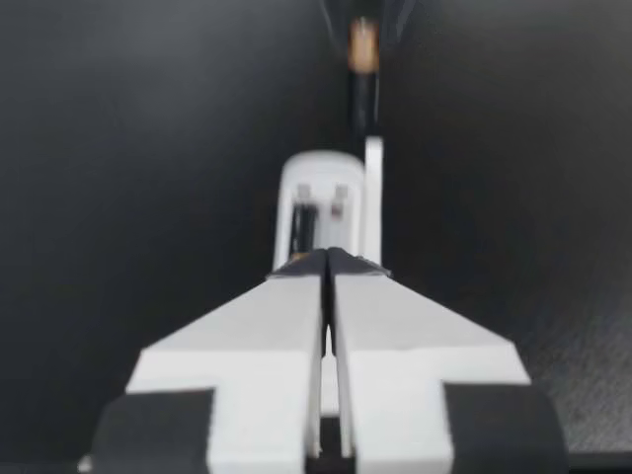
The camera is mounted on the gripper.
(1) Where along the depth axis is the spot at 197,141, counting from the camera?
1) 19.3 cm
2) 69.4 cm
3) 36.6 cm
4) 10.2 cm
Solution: 3) 36.6 cm
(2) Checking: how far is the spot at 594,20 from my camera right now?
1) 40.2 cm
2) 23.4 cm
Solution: 1) 40.2 cm
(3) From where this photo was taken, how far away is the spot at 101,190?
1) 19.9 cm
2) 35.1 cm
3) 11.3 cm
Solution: 2) 35.1 cm
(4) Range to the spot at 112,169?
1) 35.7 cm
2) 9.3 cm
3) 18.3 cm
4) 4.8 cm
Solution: 1) 35.7 cm
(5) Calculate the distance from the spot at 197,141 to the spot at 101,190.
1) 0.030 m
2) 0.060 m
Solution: 2) 0.060 m
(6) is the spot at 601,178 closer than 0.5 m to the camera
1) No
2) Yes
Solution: 2) Yes
